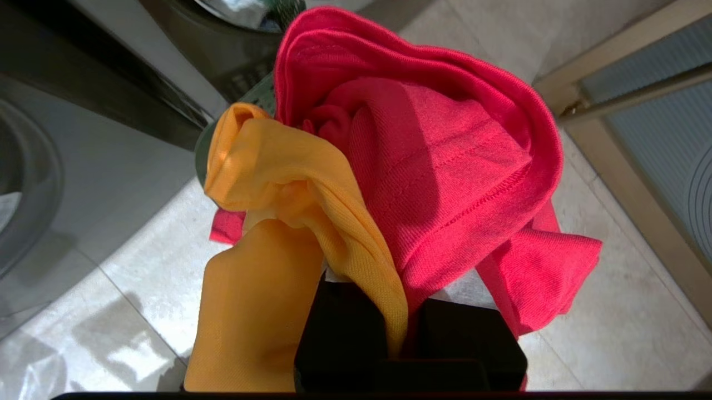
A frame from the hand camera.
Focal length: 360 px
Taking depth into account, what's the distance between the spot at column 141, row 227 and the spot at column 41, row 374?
37 cm

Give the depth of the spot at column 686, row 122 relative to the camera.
63 cm

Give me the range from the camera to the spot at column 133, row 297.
79 cm

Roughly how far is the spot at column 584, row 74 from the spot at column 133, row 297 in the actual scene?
107 cm

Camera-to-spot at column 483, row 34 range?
89 cm

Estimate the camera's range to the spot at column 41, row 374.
77 cm

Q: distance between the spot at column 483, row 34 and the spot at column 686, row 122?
46 cm

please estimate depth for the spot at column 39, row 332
77 cm

